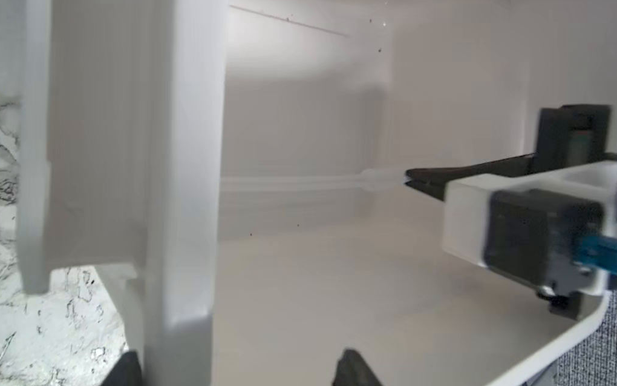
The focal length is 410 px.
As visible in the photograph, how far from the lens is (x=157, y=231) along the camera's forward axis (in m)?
0.08

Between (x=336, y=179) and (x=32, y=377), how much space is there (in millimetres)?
262

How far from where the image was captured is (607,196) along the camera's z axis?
0.611 feet

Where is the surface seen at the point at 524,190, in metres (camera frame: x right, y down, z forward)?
(0.082, -0.002, 0.178)

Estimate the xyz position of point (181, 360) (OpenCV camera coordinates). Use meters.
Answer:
(-0.027, 0.033, 0.086)

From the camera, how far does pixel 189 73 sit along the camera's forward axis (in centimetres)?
7.5

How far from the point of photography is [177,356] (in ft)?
0.28

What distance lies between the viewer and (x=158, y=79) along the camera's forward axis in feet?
0.24

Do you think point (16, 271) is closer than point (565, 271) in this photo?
No

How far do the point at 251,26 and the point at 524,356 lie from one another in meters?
0.24

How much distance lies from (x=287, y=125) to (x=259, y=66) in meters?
0.05

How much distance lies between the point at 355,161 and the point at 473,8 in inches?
5.92

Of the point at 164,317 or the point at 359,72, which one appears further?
the point at 359,72

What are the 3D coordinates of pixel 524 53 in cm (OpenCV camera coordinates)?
(15.5, -9.8, 32.2)

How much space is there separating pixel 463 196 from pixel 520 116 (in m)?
0.18

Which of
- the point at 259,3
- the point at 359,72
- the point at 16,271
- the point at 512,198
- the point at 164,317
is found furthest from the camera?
the point at 359,72

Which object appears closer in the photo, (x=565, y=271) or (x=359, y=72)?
(x=565, y=271)

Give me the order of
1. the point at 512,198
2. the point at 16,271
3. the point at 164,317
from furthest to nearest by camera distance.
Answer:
the point at 16,271 > the point at 512,198 > the point at 164,317

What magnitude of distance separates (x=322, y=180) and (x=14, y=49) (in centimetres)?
24.9

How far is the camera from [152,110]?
7.7cm

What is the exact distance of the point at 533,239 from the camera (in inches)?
6.58

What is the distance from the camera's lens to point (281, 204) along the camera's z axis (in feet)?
1.09

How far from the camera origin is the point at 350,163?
15.13 inches
